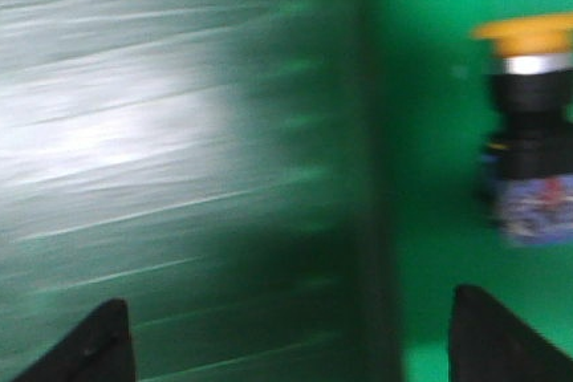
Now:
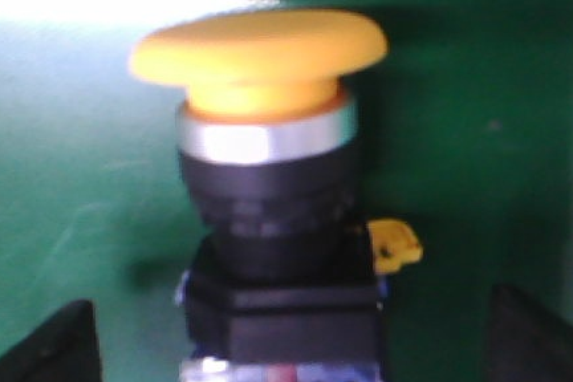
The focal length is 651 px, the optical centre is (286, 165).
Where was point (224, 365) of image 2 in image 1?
moved
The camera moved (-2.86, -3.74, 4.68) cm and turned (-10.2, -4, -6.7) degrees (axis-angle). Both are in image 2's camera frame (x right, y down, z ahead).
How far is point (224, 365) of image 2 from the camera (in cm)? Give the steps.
Same point in image 1: it moved, so can't triangulate
Depth ≈ 10.7 cm
